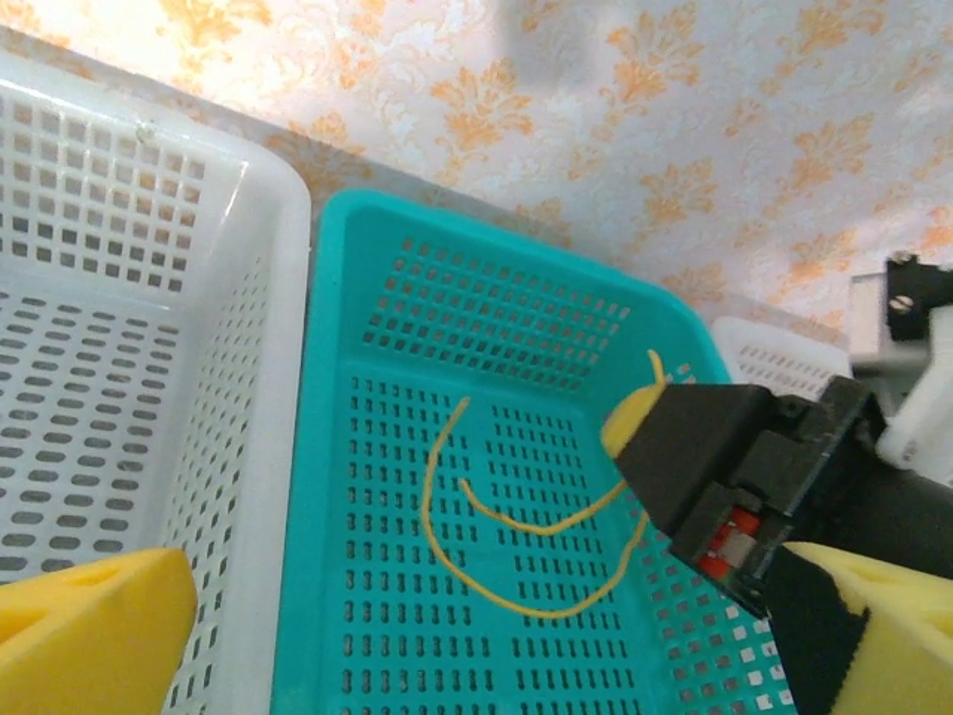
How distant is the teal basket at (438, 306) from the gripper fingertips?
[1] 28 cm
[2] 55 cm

1

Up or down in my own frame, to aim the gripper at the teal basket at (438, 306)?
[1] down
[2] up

1

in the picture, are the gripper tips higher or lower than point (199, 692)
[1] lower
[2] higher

2

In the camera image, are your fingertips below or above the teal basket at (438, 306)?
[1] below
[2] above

1

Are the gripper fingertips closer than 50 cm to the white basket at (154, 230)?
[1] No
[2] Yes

2

